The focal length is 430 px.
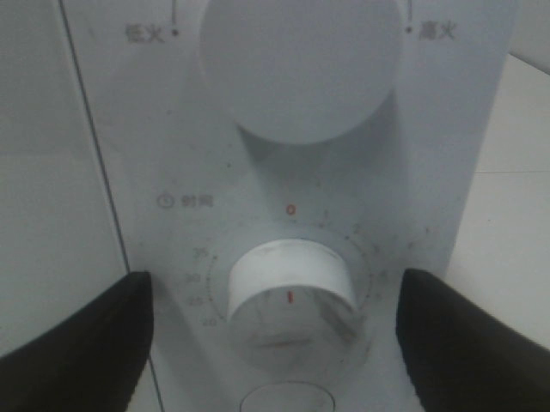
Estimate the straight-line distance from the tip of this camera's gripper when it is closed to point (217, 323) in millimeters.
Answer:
27

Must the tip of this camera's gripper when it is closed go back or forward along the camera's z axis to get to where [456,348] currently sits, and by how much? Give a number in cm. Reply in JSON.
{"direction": "back", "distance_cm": 3.1}

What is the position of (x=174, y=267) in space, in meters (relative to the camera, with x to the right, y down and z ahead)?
(-0.029, 0.023, 0.124)

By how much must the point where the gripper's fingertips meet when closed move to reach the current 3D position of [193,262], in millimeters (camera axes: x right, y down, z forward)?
(-23, -10, 3)

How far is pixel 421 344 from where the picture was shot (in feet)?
0.346

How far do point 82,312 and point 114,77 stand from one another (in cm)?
5.1

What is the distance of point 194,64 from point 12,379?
2.62 inches

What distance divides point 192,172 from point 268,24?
46 millimetres

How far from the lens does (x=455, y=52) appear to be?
94 mm

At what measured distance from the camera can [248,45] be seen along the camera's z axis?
76mm

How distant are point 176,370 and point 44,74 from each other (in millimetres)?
105

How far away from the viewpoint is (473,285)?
288mm

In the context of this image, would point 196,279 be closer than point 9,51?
No

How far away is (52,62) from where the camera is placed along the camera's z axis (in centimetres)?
9.3

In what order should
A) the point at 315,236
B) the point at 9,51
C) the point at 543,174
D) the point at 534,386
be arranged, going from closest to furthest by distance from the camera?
the point at 534,386
the point at 9,51
the point at 315,236
the point at 543,174

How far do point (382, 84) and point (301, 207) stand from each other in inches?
1.72

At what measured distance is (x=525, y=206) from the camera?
0.371m

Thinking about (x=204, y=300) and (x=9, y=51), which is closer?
(x=9, y=51)

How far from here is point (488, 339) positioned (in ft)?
0.268

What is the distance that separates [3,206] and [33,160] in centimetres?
1.8

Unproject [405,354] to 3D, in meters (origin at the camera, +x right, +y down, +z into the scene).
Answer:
(0.035, 0.044, 0.116)

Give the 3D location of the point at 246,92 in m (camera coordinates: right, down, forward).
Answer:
(-0.005, -0.018, 0.080)

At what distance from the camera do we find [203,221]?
116 mm

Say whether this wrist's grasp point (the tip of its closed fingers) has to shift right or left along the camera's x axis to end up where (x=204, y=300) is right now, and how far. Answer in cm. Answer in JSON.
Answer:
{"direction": "left", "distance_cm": 2.2}

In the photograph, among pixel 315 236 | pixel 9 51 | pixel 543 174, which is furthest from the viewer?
pixel 543 174

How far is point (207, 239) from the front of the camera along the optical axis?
11.9 centimetres

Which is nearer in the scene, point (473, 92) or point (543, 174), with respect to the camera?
point (473, 92)
